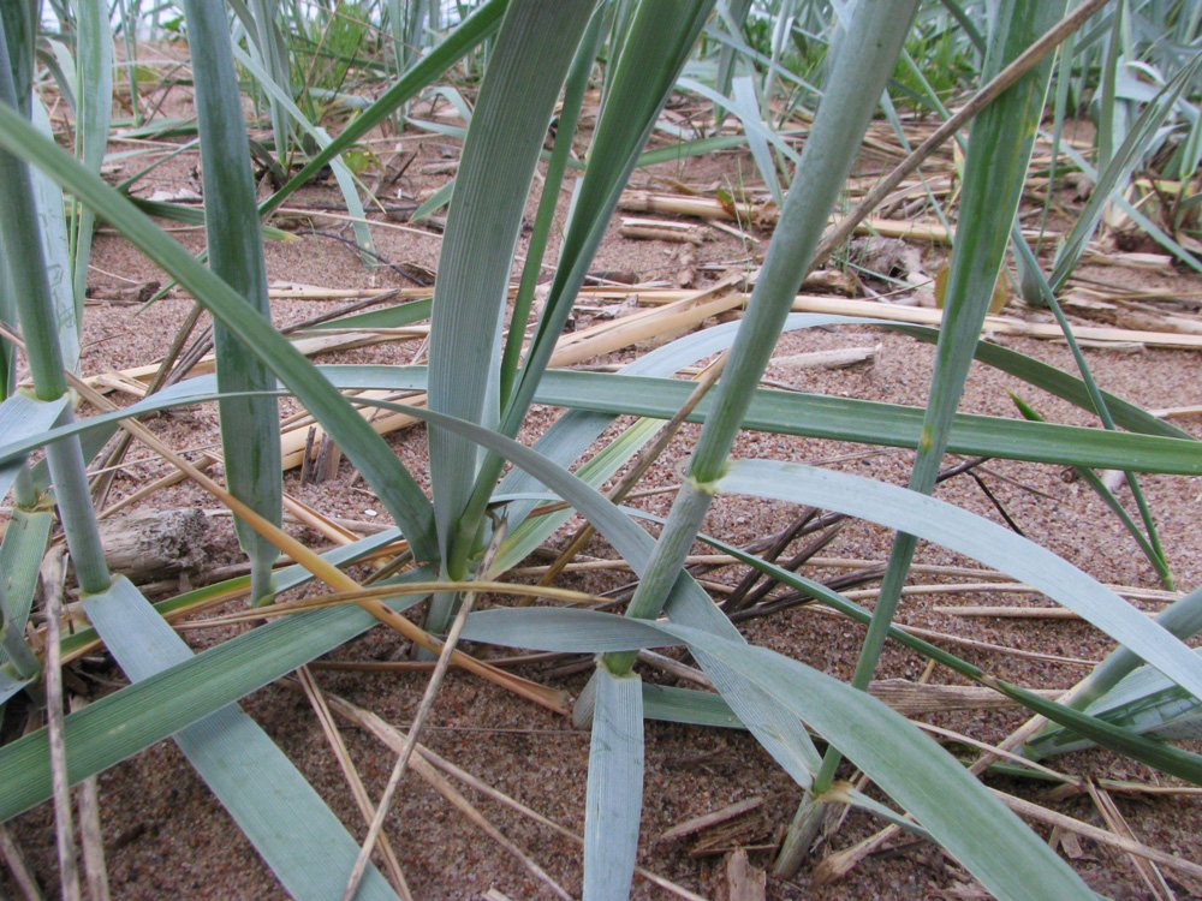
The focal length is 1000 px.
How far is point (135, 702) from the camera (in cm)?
33.9
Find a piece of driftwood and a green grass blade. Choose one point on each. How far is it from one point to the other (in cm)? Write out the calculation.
Piece of driftwood: at (940, 696), depth ≈ 40.9 cm
Green grass blade: at (58, 255), depth ≈ 40.9 cm
Offset in the image plane ≈ 40.5 cm
Depth offset = 40.9 − 40.9 = 0.0 cm
Straight-line distance = √(offset in the image plane² + depth offset²) = √(40.5² + 0.0²) = 40.5 cm
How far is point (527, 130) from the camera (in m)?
0.307
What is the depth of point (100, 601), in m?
0.396
